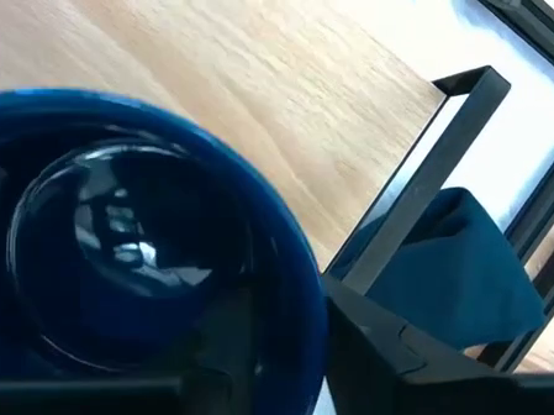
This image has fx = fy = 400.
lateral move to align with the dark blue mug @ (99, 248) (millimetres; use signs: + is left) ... 61
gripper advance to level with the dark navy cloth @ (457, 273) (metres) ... 0.162
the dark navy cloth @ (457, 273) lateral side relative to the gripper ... right
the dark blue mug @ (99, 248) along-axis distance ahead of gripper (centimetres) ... 2.1
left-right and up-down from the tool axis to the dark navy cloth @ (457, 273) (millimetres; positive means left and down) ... [-134, 81]
